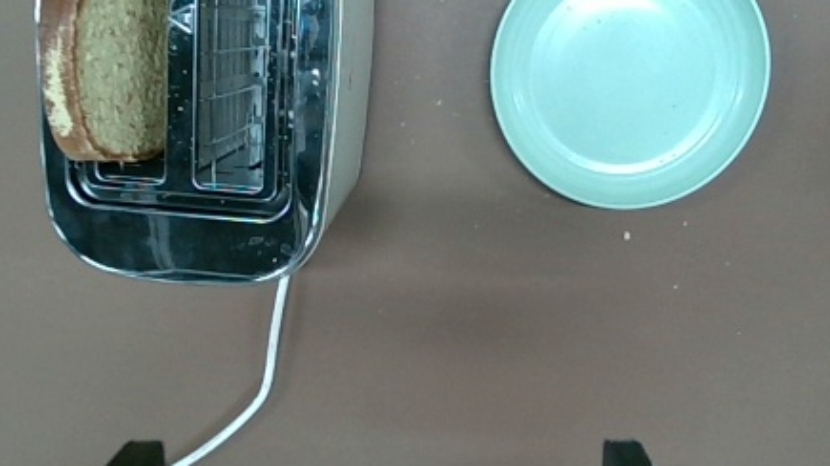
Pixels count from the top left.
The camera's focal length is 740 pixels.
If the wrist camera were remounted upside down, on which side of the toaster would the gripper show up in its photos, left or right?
left

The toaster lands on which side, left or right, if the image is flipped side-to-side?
right

